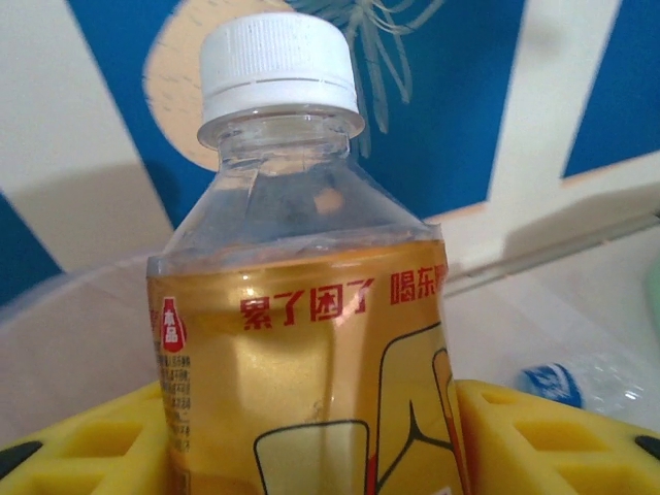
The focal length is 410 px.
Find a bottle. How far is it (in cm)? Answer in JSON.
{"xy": [296, 283], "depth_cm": 6.0}
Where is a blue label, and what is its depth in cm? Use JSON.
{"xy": [551, 381], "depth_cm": 44.4}
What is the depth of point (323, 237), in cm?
6.7
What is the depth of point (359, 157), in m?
0.469
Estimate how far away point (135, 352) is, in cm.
34.5
